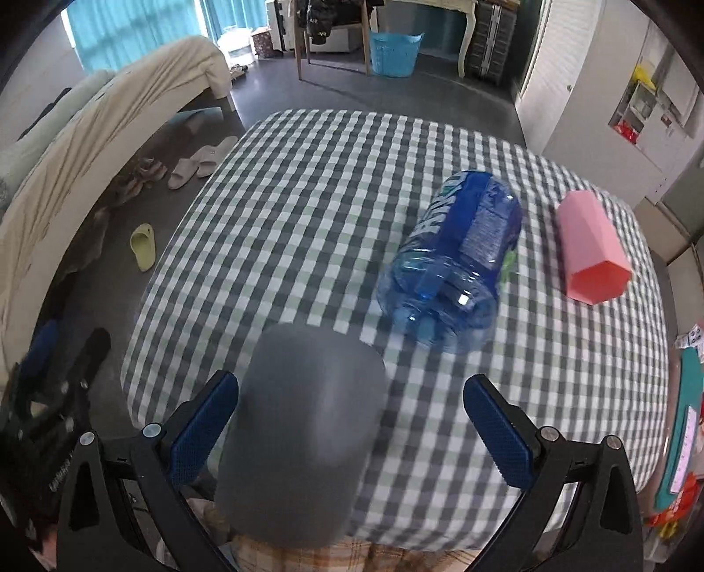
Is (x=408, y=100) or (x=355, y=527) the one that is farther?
(x=408, y=100)

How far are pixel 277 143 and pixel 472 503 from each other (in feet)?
1.22

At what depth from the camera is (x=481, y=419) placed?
86mm

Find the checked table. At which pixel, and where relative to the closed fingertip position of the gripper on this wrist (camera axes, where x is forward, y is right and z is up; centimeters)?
[307, 219], offset (8.6, -3.7, 9.9)

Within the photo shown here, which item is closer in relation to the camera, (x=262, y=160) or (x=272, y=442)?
(x=272, y=442)

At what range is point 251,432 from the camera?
0.334 feet

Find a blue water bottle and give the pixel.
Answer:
(457,260)

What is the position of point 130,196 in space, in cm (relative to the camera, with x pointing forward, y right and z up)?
(94.7, -110.6, 49.8)

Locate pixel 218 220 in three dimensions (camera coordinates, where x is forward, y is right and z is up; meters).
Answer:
(0.220, -0.121, 0.068)

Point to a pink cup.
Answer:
(590, 251)

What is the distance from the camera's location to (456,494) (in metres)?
0.13

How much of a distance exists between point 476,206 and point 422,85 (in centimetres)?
178.1

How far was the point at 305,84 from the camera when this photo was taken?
51.76 inches

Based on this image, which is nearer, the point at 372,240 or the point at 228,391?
the point at 228,391

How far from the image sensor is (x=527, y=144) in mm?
1024

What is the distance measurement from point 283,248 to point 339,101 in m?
1.41

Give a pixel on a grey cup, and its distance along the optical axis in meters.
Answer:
(304, 431), 0.099 meters

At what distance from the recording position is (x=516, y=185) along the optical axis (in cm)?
22.7

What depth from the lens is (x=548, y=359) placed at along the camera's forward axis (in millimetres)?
164

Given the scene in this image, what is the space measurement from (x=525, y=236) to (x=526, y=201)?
48 mm

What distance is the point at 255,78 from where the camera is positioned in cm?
144.4
